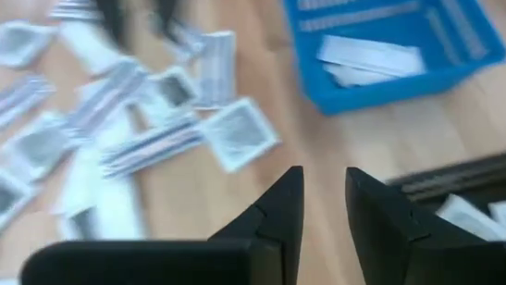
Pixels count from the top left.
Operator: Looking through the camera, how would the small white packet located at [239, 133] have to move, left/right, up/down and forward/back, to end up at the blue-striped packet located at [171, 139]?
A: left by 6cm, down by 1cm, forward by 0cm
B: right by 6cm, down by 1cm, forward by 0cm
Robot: A
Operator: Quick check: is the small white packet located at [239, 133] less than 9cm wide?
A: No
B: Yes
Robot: B
